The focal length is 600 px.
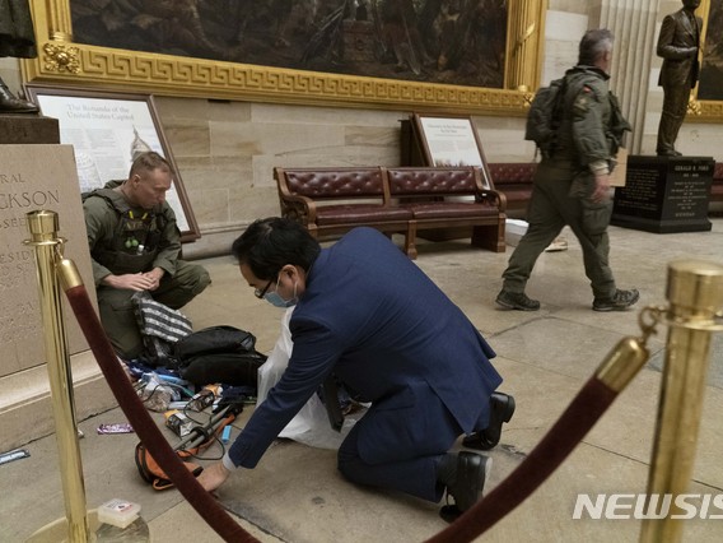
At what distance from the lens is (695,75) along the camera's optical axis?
7.79 metres

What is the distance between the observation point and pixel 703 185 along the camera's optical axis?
8.10 m

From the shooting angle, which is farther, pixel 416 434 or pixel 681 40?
pixel 681 40

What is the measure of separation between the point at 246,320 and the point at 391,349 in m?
2.21

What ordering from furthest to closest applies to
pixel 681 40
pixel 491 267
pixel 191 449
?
1. pixel 681 40
2. pixel 491 267
3. pixel 191 449

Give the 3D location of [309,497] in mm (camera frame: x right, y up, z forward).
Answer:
(-182, -796, 2118)

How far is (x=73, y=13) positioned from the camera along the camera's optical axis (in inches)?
200

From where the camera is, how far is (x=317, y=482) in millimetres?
2216

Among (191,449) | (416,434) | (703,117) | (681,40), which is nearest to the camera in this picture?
(416,434)

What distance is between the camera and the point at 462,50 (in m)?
8.14

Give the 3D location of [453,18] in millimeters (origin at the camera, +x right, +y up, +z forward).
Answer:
(1217, 3334, 7944)

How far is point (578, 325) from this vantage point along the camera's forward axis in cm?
404

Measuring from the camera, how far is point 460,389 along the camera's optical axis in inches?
82.1

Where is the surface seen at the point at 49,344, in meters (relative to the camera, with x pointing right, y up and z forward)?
(-0.86, -0.20, 1.64)

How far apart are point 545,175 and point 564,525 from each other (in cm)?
269

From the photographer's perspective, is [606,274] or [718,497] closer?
[718,497]

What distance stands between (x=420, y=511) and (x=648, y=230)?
7.16 meters

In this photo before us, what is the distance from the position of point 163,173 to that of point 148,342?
919 millimetres

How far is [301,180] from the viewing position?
605cm

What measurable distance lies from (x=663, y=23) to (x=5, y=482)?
8298mm

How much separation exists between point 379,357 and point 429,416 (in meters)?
0.26

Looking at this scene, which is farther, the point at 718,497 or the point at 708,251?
the point at 708,251

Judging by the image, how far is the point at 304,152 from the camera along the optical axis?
6.93 m
